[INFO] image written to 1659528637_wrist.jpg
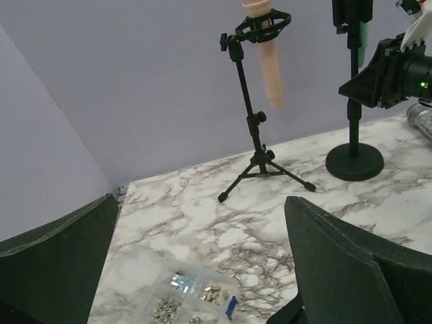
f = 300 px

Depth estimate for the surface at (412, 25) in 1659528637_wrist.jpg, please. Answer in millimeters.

387 mm or so.

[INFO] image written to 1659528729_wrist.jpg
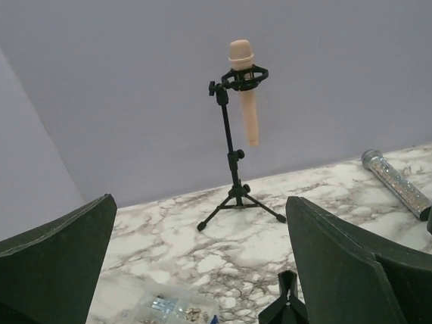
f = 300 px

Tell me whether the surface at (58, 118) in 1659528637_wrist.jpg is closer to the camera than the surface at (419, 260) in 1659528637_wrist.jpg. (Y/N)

N

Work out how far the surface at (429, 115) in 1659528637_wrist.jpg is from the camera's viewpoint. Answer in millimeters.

It's roughly 600 mm from the lens.

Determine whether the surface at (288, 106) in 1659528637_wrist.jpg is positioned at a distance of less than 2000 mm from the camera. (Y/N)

Y

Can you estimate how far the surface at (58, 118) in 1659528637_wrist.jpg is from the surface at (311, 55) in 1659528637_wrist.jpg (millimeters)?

Close to 565 mm.

